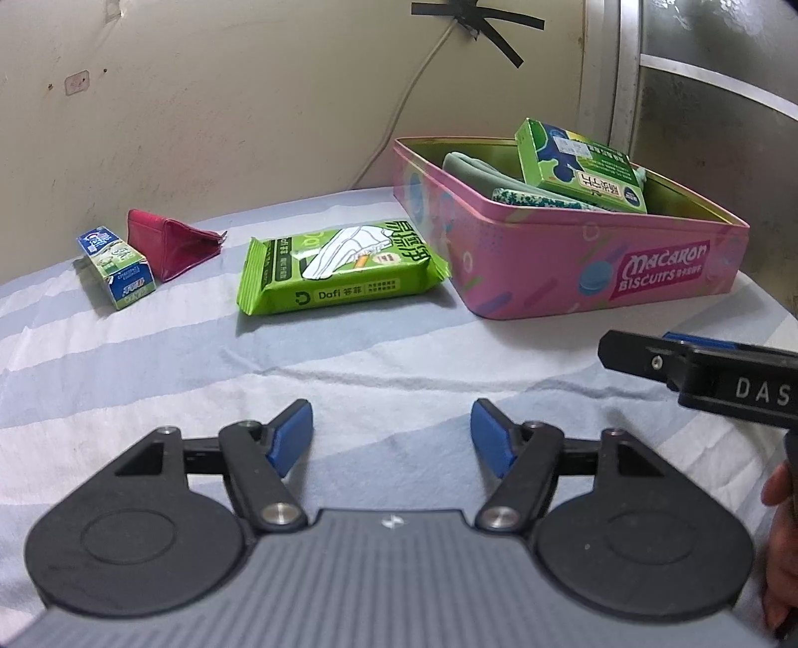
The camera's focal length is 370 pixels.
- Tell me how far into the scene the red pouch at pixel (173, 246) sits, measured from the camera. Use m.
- About 0.283 m from the camera.
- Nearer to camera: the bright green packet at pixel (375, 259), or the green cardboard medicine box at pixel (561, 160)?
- The bright green packet is closer.
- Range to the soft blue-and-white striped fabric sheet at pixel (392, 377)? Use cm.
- Looks like 19.2 cm.
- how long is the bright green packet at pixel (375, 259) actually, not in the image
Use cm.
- Maybe 13.2 cm.
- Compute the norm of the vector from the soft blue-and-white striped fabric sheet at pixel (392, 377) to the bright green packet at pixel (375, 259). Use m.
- Approximately 0.086 m.
